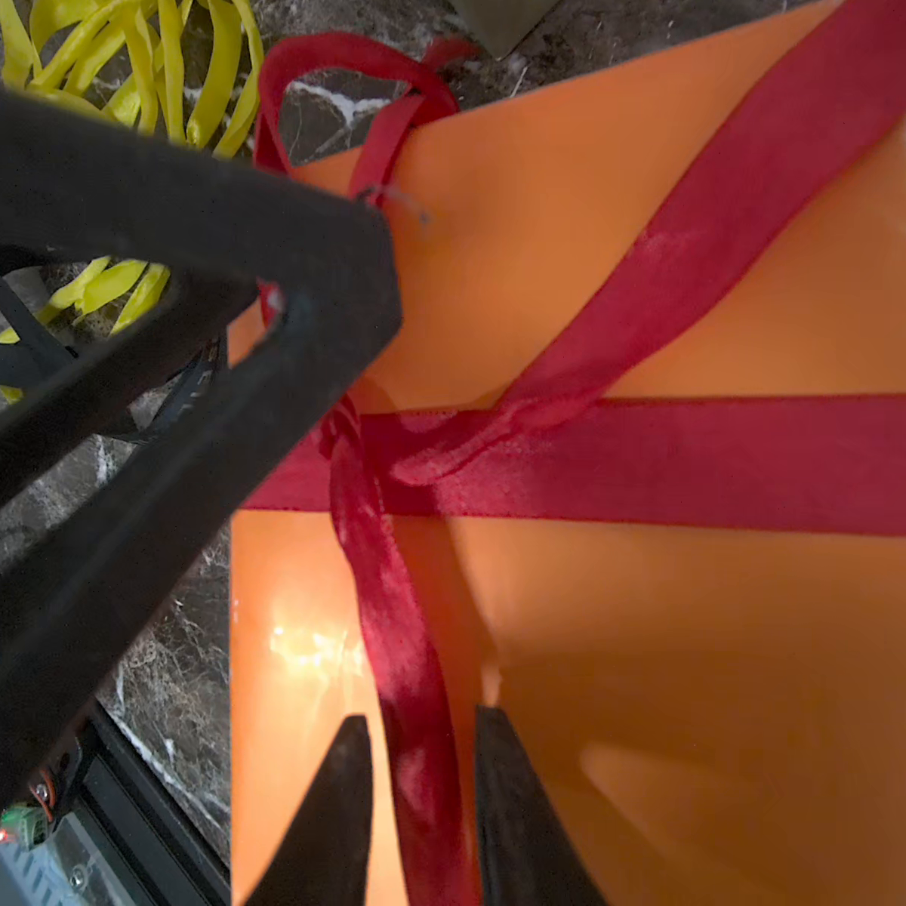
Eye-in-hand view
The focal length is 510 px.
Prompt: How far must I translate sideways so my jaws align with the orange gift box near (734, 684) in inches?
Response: 2.0 inches to the right, more or less.

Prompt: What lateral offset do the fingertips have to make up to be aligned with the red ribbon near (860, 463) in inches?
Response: That's 2.6 inches to the right.

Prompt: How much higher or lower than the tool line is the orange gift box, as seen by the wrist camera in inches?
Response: You need 0.8 inches up.

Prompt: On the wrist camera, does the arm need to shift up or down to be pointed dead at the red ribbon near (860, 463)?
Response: Up, in the image.

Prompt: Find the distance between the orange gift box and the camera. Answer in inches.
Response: I'd say 3.2 inches.

